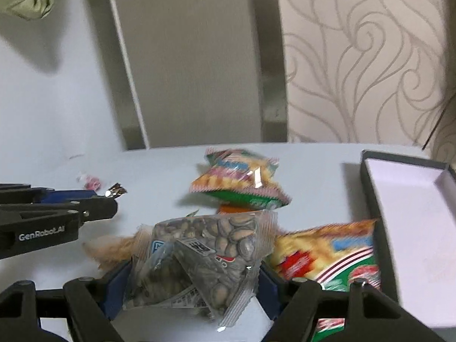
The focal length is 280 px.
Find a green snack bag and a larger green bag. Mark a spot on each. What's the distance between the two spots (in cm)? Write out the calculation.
Green snack bag: pixel (239, 176), depth: about 31.9 cm
Larger green bag: pixel (332, 257), depth: about 18.2 cm
Difference in the image plane: about 8.3 cm
Depth difference = 31.9 - 18.2 = 13.7 cm
Total distance = sqrt(difference in the image plane^2 + depth difference^2) = sqrt(8.3^2 + 13.7^2) = 16.0 cm
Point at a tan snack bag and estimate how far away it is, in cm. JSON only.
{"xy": [114, 246], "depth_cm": 27.6}
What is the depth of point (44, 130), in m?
0.64
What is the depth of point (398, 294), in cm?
17.8
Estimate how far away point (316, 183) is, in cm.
39.2
